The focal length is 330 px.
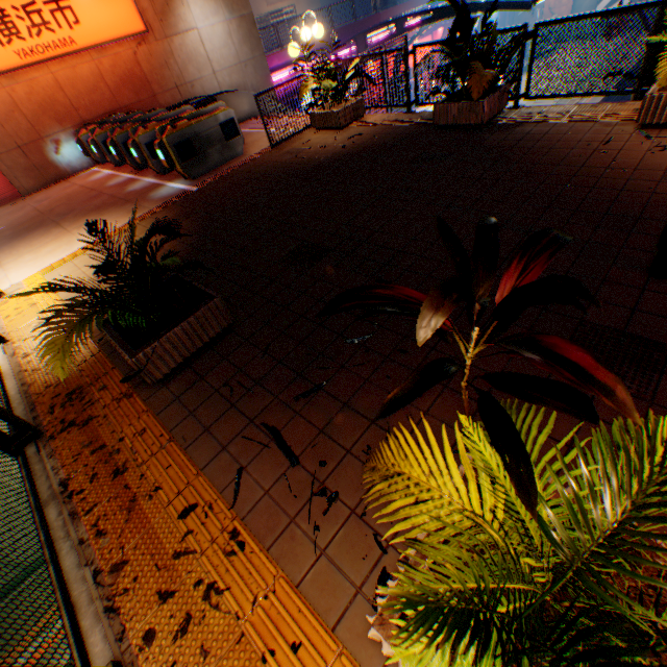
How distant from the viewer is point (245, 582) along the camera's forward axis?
2023 millimetres

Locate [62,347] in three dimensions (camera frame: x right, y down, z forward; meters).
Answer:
(-2.33, 0.12, 2.86)

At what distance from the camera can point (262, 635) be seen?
183cm

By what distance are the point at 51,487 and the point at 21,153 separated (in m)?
14.0

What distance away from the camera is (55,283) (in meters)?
3.05

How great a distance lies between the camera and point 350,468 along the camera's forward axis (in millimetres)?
2375

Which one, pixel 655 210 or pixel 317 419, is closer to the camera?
pixel 317 419

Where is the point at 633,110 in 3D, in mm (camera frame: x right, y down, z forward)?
(4833, -3589, 5379)

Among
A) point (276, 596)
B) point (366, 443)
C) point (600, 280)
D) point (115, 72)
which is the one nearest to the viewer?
point (276, 596)

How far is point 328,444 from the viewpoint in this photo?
254cm

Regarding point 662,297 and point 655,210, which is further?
point 655,210

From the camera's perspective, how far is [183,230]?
6.24 meters

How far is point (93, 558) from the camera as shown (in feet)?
7.71

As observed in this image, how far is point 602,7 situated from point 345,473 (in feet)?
166

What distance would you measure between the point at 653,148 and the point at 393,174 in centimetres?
353

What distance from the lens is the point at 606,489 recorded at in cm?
83

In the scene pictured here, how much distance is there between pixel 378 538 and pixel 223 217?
5927 mm

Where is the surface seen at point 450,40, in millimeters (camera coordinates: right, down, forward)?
(2086, -5220, 5934)

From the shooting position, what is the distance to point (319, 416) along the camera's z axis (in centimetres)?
274

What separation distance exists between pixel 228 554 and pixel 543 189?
17.3 feet

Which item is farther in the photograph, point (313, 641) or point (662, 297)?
point (662, 297)

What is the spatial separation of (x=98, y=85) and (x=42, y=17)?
2.01 m

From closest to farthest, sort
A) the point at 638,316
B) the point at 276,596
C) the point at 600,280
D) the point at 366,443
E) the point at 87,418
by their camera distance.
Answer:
the point at 276,596
the point at 366,443
the point at 638,316
the point at 600,280
the point at 87,418
